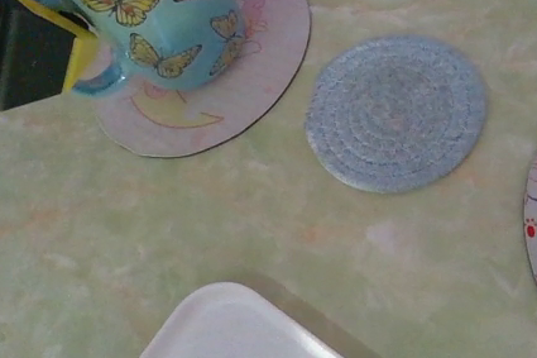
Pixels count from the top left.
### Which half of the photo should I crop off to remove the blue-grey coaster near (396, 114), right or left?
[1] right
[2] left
[1] right

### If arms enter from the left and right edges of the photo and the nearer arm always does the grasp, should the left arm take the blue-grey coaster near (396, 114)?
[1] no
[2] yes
[1] no

